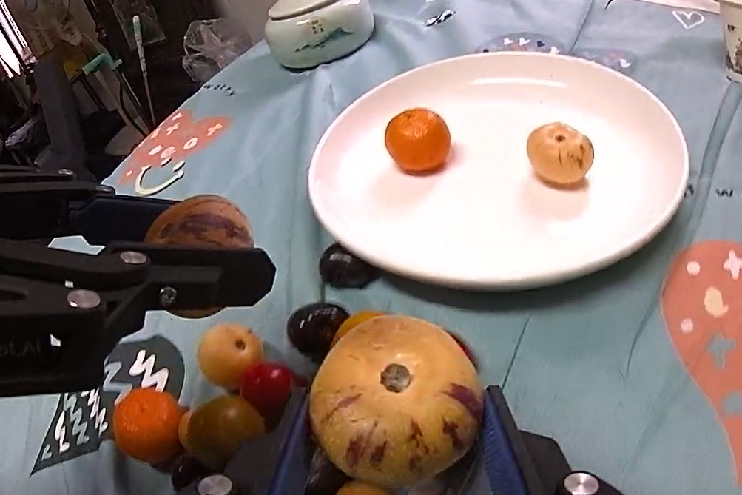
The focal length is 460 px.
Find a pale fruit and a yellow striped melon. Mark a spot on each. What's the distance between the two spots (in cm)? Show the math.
Pale fruit: pixel (558, 151), depth ~ 25.8 cm
Yellow striped melon: pixel (396, 409), depth ~ 10.3 cm
Offset across the image ~ 14.7 cm
Depth offset = 25.8 - 10.3 = 15.5 cm
Straight-line distance = sqrt(offset across the image**2 + depth offset**2) = sqrt(14.7**2 + 15.5**2) = 21.4 cm
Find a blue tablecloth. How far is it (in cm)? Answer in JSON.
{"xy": [591, 379], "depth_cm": 20.3}
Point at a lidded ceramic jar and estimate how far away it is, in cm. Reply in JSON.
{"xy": [319, 24], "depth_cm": 45.4}
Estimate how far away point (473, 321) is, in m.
0.238
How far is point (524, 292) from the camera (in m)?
0.240
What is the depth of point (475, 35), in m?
0.456
